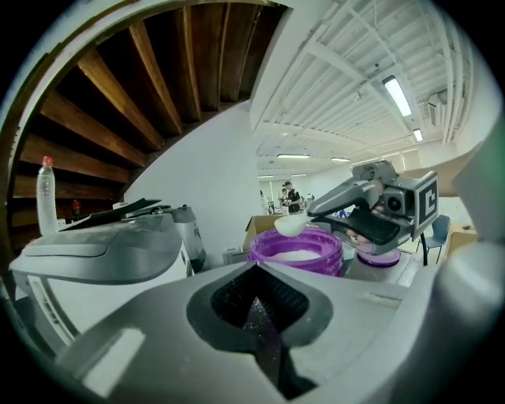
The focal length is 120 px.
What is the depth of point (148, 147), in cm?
93.1
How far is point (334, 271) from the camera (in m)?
0.131
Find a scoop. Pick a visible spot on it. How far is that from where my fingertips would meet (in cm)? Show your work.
Where the fingertips would meet: pixel (262, 258), depth ≈ 11.0 cm
Scoop: pixel (293, 224), depth ≈ 15.6 cm
Ahead = object depth - fingertip depth = 15.6 - 11.0 = 4.6 cm
Right of the fingertips ≈ 4.6 cm
Down from the fingertips ≈ -2.5 cm
Total distance = sqrt(ahead^2 + right^2 + down^2) = sqrt(4.6^2 + 4.6^2 + (-2.5)^2) = 7.0 cm
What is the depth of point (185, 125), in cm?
111.6
